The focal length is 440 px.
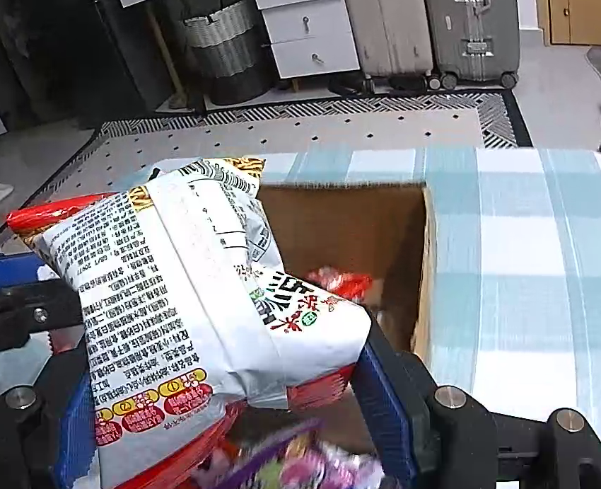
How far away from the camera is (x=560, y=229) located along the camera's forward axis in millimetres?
345

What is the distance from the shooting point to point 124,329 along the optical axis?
0.086 m

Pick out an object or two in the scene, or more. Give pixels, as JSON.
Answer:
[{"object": "box", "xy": [422, 282]}]

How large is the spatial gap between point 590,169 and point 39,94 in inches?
105.35

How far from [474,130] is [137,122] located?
1534mm

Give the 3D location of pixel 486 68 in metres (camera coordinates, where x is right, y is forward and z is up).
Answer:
(0.718, 1.433, 0.629)

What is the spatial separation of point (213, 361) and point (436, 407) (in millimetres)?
46

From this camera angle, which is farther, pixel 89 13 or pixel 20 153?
pixel 20 153

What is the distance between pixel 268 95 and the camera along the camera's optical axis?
6.119 ft

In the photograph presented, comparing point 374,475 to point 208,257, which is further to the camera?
point 374,475

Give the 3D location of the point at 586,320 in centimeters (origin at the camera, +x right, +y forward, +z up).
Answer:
(21.9, 27.4, -6.1)

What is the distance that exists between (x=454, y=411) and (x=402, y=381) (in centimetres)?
1.4

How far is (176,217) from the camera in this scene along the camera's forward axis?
3.87 inches

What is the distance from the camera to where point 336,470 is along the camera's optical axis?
21.0 centimetres

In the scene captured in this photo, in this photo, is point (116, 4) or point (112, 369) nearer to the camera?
point (112, 369)

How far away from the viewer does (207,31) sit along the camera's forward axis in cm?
162.4

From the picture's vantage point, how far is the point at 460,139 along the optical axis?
128.1 cm

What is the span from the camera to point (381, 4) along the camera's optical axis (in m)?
1.401
